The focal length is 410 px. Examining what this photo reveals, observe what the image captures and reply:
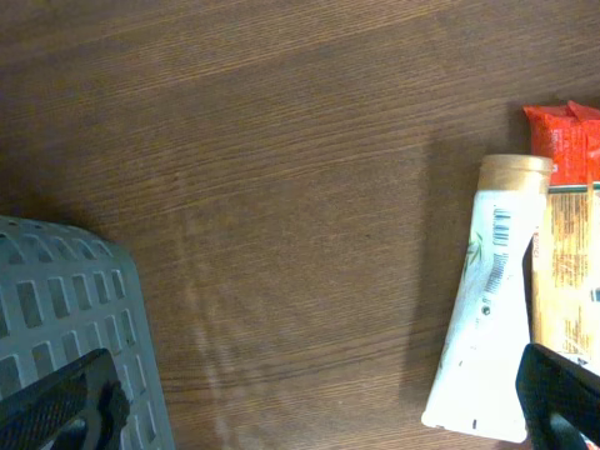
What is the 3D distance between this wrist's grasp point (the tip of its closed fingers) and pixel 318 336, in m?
0.257

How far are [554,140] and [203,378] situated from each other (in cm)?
34.5

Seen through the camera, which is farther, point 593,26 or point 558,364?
point 593,26

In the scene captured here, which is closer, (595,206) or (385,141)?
(595,206)

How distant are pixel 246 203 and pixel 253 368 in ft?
0.470

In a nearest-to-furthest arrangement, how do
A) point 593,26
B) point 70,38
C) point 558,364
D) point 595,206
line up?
point 558,364
point 595,206
point 593,26
point 70,38

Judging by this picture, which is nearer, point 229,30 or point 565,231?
point 565,231

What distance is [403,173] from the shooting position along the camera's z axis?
13.12 inches

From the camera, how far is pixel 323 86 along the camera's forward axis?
0.345 meters

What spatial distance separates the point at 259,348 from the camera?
0.353m

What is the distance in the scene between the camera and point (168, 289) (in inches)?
14.48

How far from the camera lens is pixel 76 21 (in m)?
0.385

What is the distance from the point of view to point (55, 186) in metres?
0.387

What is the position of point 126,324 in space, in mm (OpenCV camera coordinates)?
(-134, 77, 320)

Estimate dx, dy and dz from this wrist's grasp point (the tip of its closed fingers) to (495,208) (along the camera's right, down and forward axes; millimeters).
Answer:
(135, -46, 186)

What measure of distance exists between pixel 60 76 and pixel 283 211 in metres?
0.247

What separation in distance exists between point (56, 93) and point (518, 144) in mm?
413

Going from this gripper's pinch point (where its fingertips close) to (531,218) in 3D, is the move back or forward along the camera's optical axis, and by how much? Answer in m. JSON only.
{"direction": "forward", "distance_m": 0.182}

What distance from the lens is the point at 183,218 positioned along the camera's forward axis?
0.366 metres

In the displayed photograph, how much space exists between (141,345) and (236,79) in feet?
0.790

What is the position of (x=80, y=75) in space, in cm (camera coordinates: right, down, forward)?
(-20.3, -13.8, 38.4)

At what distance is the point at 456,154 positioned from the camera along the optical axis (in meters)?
0.326

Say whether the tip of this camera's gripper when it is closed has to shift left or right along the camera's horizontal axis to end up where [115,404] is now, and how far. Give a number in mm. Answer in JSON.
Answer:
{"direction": "left", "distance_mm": 49}

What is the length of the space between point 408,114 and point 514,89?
0.087 metres

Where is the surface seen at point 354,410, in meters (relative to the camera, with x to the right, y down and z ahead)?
(0.046, 0.157, 0.339)

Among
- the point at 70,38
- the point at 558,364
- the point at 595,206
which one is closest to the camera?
the point at 558,364

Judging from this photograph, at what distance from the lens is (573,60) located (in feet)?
1.019
